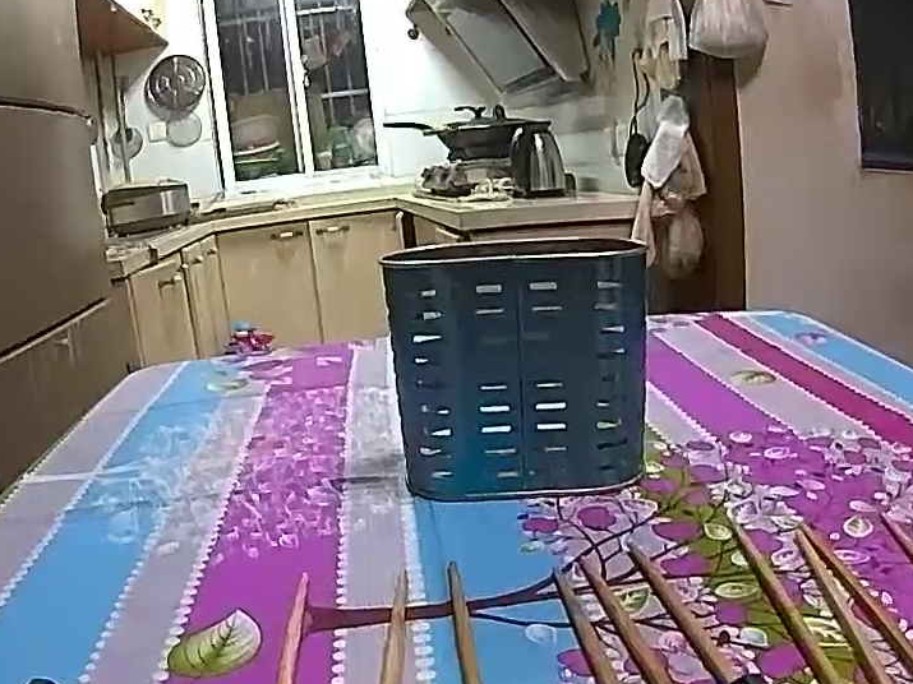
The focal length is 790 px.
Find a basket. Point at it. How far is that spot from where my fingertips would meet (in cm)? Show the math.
Where the fingertips would meet: pixel (390, 659), depth ≈ 13.1 cm
Basket: pixel (519, 342), depth ≈ 43.2 cm
Ahead = object depth - fingertip depth = 43.2 - 13.1 = 30.1 cm
Right of the fingertips ≈ 7.1 cm
Down from the fingertips ≈ -9.7 cm
Straight-line distance = √(ahead² + right² + down²) = √(30.1² + 7.1² + (-9.7)²) = 32.4 cm
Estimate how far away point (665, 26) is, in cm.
150.1
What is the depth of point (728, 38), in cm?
137.0
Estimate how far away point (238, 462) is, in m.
0.57
